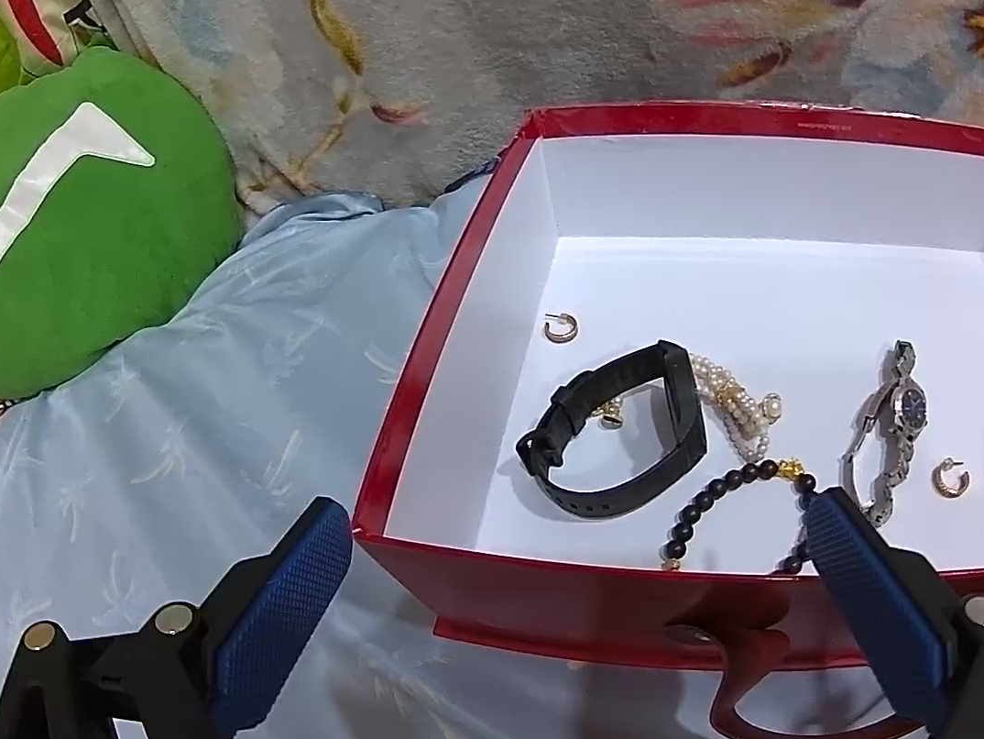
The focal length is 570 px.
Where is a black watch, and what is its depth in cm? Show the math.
Pixel: (663, 362)
Opposite edges: (589, 371), (643, 505)
Size in pixels = √((643 − 589)² + (505 − 371)²) = 144 px
Real size ≈ 6.1 cm
Distance = focal length × real size ÷ size in pixels = 570 × 6.1 ÷ 144 = 24.1 cm
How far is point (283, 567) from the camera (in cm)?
7.8
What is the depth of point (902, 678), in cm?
6.2
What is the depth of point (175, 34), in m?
0.337
